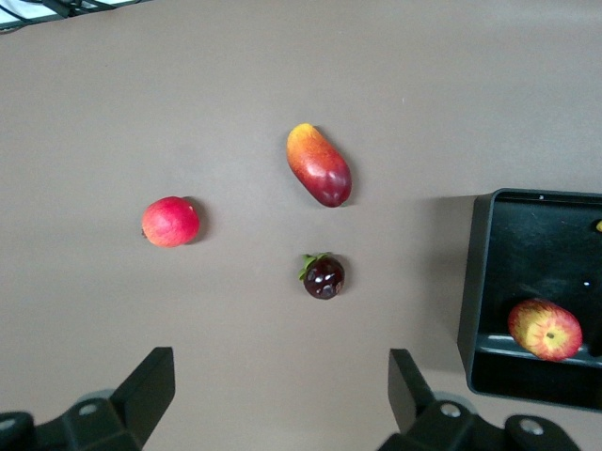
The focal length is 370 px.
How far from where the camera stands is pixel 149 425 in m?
0.127

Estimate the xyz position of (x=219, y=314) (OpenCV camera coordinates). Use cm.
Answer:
(-13.7, 13.8, 59.1)

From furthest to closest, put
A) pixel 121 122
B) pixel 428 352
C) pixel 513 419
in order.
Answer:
pixel 121 122 > pixel 428 352 > pixel 513 419

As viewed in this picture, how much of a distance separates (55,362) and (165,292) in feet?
0.900

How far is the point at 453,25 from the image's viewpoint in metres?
0.471

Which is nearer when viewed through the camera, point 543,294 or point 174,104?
point 543,294

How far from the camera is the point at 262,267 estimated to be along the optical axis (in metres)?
0.566

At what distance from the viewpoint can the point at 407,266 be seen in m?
0.522

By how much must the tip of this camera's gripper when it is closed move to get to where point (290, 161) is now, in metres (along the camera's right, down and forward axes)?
(-0.008, -0.155, 0.330)

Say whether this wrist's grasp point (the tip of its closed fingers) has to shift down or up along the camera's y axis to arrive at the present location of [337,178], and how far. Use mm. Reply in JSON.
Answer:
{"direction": "up", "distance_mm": 129}

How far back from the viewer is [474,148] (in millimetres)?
485

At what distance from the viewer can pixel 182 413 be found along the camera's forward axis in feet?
2.063

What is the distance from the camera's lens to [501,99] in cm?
47.1

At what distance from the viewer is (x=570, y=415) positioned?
51.0 cm

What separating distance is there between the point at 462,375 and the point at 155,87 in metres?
0.634

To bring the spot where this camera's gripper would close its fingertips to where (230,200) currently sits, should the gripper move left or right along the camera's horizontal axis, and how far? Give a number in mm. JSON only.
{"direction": "left", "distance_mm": 102}

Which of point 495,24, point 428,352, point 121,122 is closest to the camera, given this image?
point 495,24

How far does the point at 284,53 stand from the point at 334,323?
404mm

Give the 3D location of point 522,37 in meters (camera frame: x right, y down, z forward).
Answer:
(0.277, -0.244, 0.458)

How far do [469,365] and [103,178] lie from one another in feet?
1.992

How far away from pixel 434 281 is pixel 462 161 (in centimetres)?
17.1

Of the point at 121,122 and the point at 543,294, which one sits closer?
the point at 543,294

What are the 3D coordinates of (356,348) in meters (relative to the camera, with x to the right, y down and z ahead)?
(0.080, 0.180, 0.552)

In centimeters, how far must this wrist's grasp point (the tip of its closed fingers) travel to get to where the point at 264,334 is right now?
43.1

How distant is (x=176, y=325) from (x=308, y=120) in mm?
396

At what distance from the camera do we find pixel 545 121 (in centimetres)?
46.5
